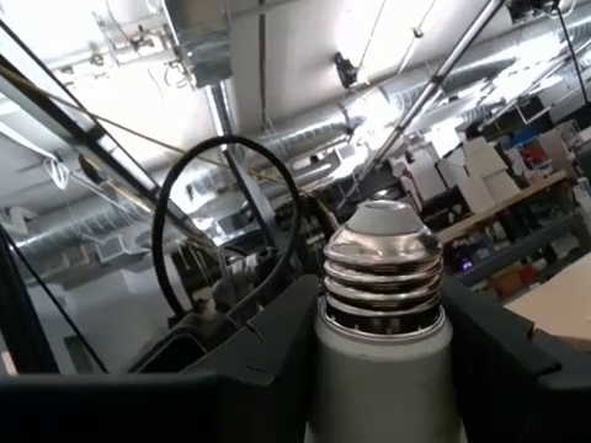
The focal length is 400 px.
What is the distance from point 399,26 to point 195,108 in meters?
2.078

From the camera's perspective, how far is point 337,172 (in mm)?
5464

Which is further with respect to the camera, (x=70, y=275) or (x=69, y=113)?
(x=70, y=275)

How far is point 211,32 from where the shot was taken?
8.937ft

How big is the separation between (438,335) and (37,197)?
501.5cm

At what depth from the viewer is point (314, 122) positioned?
15.400 ft

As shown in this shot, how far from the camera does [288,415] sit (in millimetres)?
72

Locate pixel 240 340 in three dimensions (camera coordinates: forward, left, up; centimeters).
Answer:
(7.1, 0.9, -2.1)

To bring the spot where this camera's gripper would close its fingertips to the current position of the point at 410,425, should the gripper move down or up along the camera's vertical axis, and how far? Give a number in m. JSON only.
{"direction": "down", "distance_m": 0.020}

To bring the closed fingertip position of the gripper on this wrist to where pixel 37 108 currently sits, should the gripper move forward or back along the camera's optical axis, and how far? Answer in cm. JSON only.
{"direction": "forward", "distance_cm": 191.5}

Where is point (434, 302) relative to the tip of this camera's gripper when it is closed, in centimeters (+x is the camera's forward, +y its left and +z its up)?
(-2.7, -0.7, 0.3)

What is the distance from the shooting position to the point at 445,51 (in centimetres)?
443.5

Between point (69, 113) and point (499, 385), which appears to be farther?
point (69, 113)

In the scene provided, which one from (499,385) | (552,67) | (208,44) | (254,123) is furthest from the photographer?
(552,67)

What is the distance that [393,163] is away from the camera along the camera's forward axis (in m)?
5.467

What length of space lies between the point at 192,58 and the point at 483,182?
2130mm

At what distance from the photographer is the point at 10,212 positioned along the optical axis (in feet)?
14.226

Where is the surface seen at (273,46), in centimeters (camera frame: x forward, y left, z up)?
(348.8, 17.6, 151.0)

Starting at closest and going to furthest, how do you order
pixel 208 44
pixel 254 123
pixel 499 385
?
pixel 499 385 < pixel 208 44 < pixel 254 123

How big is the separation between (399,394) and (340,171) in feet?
17.934

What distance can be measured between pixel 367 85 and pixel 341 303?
4882 mm

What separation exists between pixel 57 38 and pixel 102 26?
0.272 meters

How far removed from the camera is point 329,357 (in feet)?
0.263

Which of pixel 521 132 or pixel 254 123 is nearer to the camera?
pixel 254 123

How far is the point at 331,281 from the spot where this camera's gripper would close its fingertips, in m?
0.028

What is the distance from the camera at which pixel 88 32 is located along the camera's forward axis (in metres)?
2.668

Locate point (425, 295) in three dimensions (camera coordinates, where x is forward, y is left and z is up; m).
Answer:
(0.078, -0.026, -0.015)
